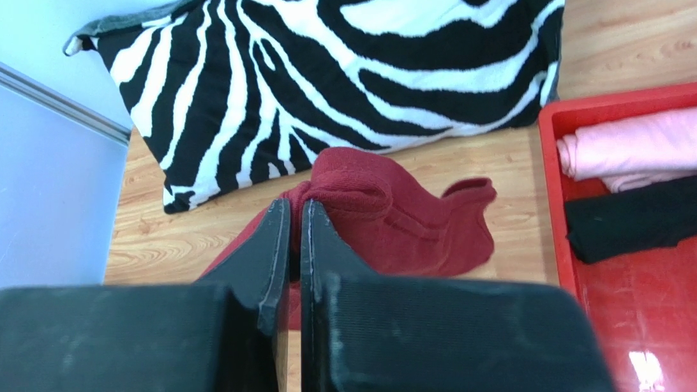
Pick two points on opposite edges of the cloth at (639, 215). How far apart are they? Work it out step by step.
Actual span ≈ 6.2 cm
Endpoints: (634, 189), (646, 249)
Span in the image = √((646 − 634)² + (249 − 189)²) = 61 px
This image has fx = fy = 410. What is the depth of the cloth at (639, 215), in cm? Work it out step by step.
Distance from the camera = focal length × actual span / span in the image = 410 × 6.2 / 61 = 41.7 cm
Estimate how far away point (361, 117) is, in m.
0.542
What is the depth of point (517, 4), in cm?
47.2
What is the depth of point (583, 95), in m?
0.539
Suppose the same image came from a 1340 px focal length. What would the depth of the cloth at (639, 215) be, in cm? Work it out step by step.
Distance from the camera = focal length × actual span / span in the image = 1340 × 6.2 / 61 = 136.2 cm
